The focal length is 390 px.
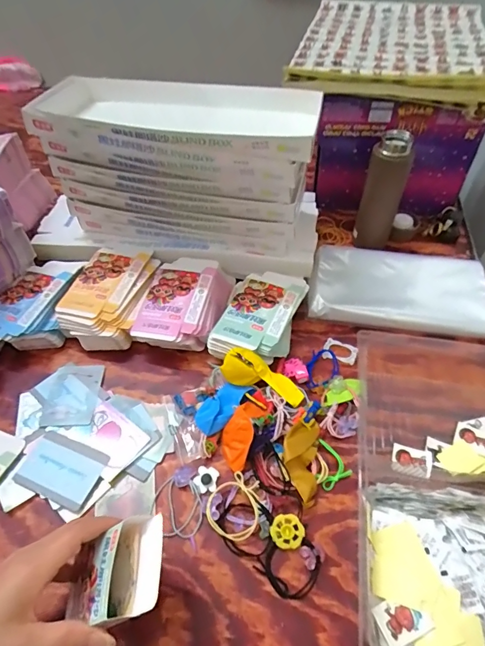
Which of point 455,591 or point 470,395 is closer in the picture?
point 455,591

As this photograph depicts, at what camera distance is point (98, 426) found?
47.0 cm

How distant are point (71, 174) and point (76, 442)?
362 millimetres

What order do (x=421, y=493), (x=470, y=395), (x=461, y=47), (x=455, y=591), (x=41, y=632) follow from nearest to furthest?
(x=41, y=632) → (x=455, y=591) → (x=421, y=493) → (x=470, y=395) → (x=461, y=47)

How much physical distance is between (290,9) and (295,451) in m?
0.959

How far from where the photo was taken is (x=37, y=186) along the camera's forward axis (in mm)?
693

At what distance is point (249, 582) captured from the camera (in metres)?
0.372

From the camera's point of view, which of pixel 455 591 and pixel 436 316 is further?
pixel 436 316

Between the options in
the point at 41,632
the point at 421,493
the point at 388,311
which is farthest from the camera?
the point at 388,311

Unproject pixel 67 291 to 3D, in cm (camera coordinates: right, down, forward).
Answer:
(-24.6, -4.4, 55.2)

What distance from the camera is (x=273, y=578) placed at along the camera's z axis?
37.3 centimetres

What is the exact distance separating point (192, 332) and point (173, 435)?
0.431ft

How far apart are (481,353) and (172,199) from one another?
463 millimetres

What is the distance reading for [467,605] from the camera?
0.321 metres

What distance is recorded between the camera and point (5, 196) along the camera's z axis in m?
0.531

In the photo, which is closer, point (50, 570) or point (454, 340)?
point (50, 570)

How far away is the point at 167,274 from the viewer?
1.864ft

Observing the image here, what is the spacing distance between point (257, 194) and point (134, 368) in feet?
0.927

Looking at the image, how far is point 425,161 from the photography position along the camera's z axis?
25.57 inches

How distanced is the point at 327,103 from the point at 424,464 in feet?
1.695

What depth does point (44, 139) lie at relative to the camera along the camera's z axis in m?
0.507

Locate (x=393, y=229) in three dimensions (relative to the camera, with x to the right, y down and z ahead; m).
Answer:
(0.253, -0.156, 0.656)

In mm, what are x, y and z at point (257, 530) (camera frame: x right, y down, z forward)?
(15, 210, 395)
